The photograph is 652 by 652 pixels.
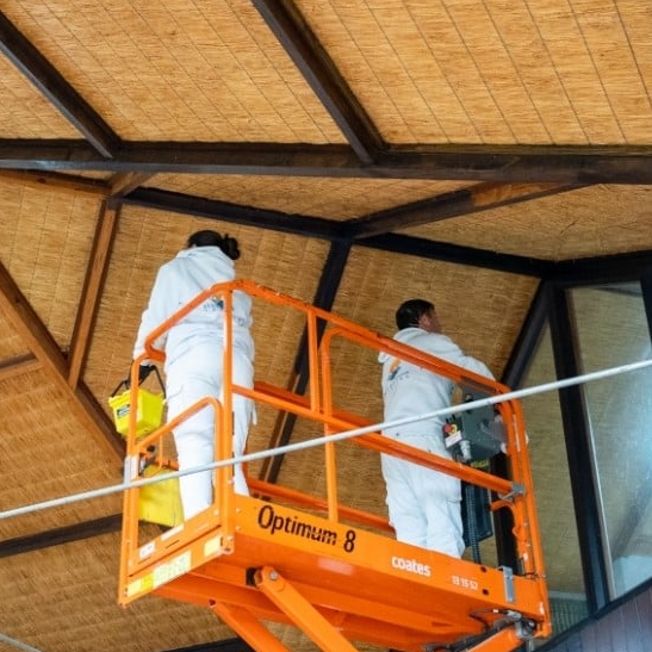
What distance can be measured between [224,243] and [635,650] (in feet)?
10.2

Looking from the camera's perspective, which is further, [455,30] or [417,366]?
[417,366]

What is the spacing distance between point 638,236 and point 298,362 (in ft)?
7.90

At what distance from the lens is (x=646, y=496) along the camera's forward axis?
714 centimetres

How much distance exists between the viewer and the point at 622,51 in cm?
513

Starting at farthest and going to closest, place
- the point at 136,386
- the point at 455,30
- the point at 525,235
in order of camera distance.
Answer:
the point at 525,235
the point at 136,386
the point at 455,30

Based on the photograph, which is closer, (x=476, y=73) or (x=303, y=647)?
(x=476, y=73)

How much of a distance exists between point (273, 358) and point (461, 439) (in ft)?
7.43

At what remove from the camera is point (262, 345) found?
847cm

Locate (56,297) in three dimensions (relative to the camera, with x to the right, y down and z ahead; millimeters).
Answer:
(-1797, -191, 8396)

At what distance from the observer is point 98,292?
8.24 metres

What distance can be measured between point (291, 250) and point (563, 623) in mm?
2819

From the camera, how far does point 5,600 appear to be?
1033cm

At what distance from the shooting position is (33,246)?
8.15m

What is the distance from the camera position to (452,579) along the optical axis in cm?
593

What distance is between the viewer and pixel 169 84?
6.24 meters

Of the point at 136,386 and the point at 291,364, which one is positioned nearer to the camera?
the point at 136,386

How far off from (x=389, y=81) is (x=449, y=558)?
7.37 ft

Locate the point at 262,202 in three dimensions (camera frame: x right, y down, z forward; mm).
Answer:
(-387, -760, 7736)

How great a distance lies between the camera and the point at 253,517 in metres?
5.43

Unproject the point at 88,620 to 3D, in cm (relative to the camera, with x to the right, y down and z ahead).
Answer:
(-193, 240, 1024)

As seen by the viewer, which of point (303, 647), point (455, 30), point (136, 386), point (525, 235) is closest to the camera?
point (455, 30)

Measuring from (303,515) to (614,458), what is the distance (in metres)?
2.63
